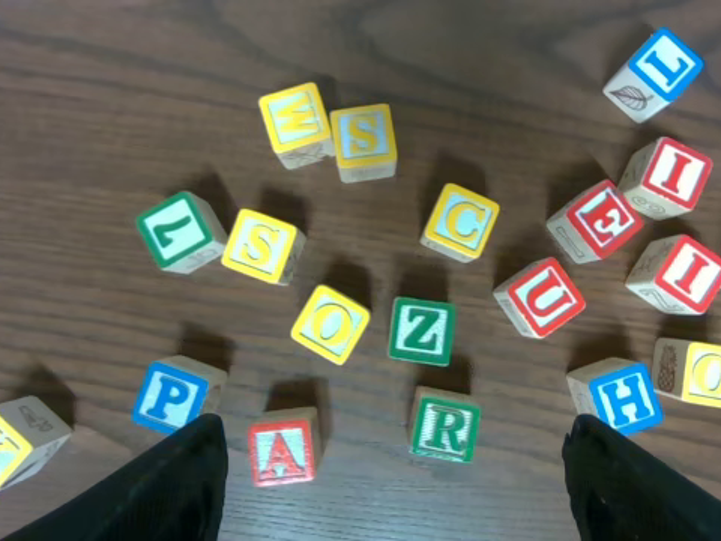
(1) On a slide of this picture viewed from its reverse side, which way from the blue-lettered cube near x=184, y=385 is the yellow cube near x=334, y=317, left or right?
Solution: Left
(2) With pixel x growing to the right, is the x of the blue-lettered cube near x=184, y=385 minus the x of the yellow cube near x=334, y=317 negative or positive?
Solution: Negative
